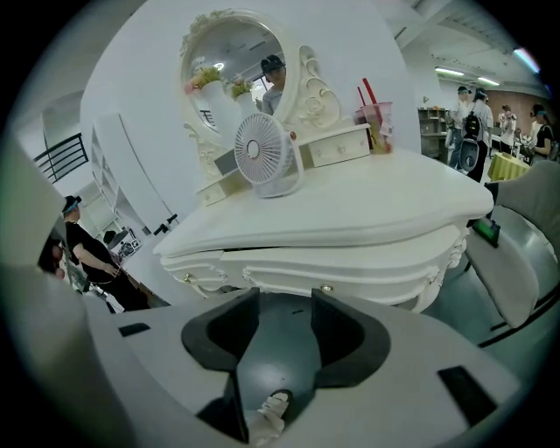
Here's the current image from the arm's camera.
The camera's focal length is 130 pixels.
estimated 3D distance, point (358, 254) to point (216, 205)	0.552 m
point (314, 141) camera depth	0.339 m
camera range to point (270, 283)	0.248 m
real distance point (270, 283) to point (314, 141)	0.387 m
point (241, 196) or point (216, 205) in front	point (241, 196)
